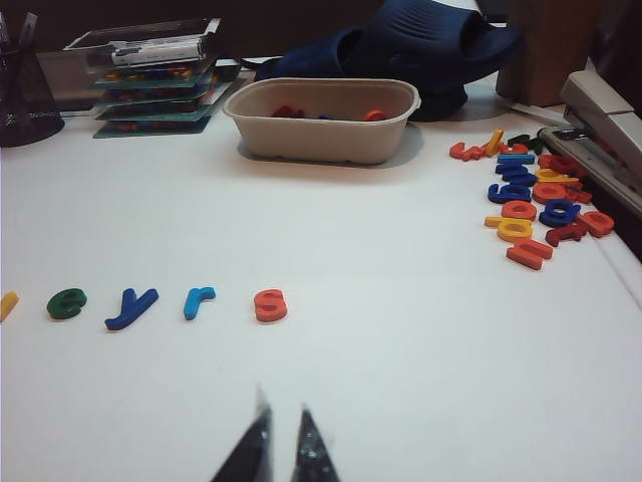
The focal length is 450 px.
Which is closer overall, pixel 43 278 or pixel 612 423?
pixel 612 423

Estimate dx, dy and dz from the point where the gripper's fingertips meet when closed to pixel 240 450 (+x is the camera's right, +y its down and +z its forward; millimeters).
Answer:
(-32, 62, 120)

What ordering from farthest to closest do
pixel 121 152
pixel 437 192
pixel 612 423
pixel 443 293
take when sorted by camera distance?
pixel 121 152, pixel 437 192, pixel 443 293, pixel 612 423

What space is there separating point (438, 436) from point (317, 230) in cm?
18.2

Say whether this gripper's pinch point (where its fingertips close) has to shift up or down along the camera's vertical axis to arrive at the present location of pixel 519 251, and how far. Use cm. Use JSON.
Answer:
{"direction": "up", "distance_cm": 2.9}

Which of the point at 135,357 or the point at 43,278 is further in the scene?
the point at 43,278

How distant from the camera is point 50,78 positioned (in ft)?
2.23

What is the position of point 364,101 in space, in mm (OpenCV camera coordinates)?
(40, -147, 487)

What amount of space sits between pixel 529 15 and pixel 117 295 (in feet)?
1.55

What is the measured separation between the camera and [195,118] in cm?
52.1

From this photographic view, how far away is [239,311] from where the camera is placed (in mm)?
290

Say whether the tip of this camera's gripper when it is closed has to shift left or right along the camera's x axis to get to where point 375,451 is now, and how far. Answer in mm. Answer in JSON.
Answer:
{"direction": "right", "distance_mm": 31}

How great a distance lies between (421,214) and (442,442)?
190 mm

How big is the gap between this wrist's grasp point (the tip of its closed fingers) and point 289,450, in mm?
134

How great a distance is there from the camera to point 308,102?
1.658 feet

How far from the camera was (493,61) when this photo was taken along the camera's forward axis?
45.4 centimetres

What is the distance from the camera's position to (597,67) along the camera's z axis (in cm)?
52.3

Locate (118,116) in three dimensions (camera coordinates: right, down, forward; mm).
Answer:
(-243, -143, 536)

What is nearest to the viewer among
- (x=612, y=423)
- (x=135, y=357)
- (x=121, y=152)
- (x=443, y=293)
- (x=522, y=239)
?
(x=612, y=423)

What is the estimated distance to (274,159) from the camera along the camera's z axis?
0.46 meters

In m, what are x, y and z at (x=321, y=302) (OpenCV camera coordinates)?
(-0.003, 0.040, 0.291)

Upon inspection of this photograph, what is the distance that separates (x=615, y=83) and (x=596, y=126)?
0.533ft

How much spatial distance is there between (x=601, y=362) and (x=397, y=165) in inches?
9.67

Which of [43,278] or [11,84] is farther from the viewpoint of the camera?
[11,84]

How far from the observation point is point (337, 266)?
0.32 meters

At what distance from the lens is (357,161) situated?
1.415 ft

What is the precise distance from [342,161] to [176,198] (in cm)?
15.8
